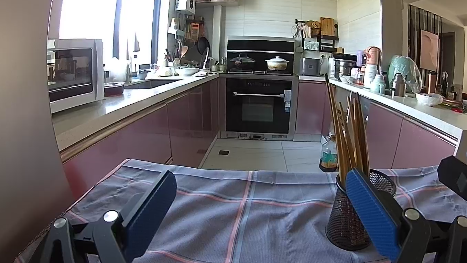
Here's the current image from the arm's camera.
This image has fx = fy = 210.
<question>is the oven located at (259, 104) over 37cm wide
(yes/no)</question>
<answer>yes</answer>
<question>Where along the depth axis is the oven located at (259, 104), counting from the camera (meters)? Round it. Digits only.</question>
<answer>2.46</answer>
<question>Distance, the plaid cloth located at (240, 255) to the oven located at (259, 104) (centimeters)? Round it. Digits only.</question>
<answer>225</answer>
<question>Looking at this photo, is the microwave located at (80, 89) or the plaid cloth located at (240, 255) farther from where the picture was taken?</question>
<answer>microwave</answer>
